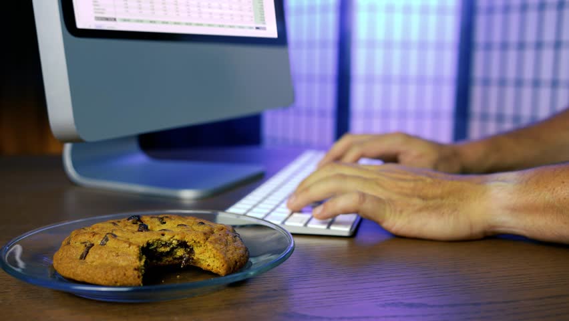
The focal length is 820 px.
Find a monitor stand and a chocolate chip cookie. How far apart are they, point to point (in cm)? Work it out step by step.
Monitor stand: at (149, 170), depth: about 78.3 cm
Chocolate chip cookie: at (148, 248), depth: about 46.6 cm
Difference across the image: about 6.6 cm
Depth difference = 78.3 - 46.6 = 31.7 cm
Total distance = sqrt(difference across the image^2 + depth difference^2) = sqrt(6.6^2 + 31.7^2) = 32.4 cm
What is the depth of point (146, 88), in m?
0.669
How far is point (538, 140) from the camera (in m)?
0.824
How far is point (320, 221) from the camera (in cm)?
59.0
